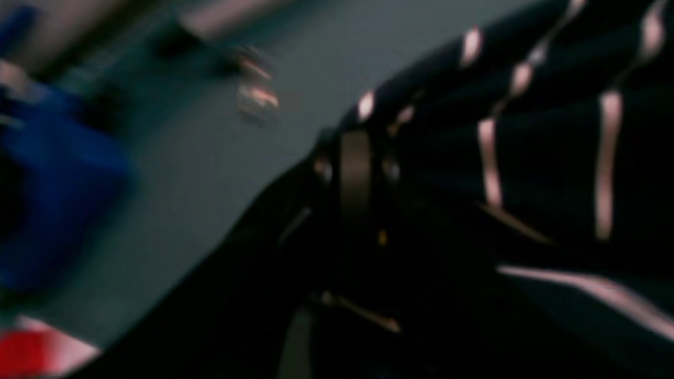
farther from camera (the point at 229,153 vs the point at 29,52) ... The point at 29,52.
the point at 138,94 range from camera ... 316 millimetres.
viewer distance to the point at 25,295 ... 323 millimetres.
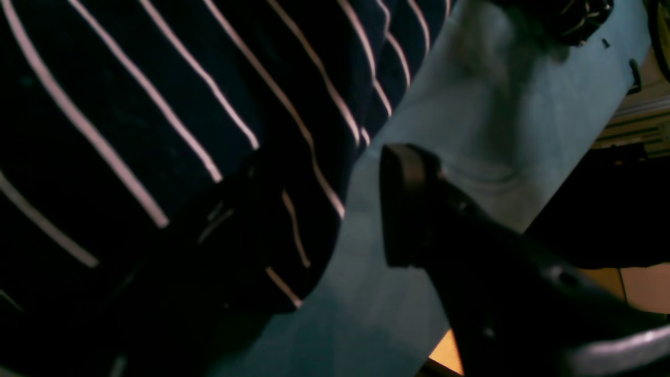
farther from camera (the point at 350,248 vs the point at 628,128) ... The point at 628,128.
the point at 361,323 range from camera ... 181 millimetres.
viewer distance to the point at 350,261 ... 182 millimetres.
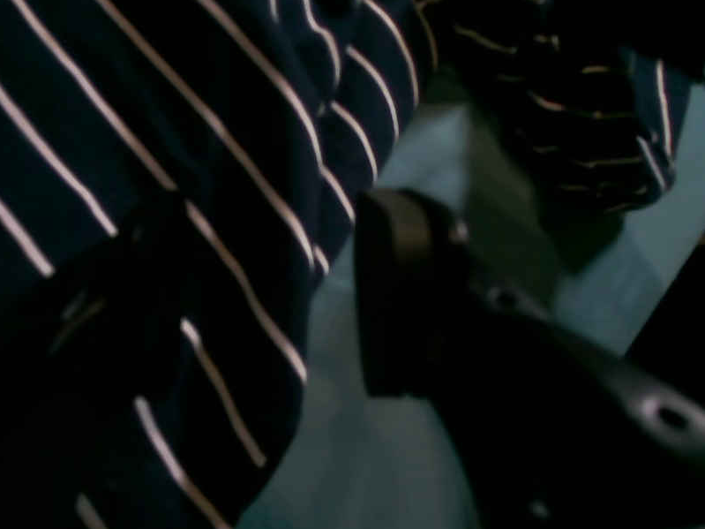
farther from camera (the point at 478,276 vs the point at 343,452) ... The point at 343,452.
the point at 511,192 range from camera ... 303 millimetres.
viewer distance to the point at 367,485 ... 200 millimetres.
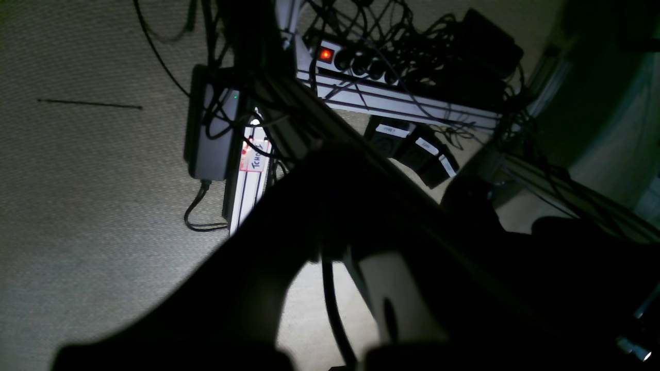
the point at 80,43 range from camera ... 494 millimetres.
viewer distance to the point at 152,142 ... 612 millimetres.
